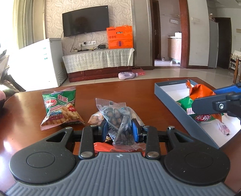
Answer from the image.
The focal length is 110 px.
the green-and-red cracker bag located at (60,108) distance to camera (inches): 9.4
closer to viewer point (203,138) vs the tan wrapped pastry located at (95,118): point (203,138)
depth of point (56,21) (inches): 67.2
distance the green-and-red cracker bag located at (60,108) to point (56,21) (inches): 97.9
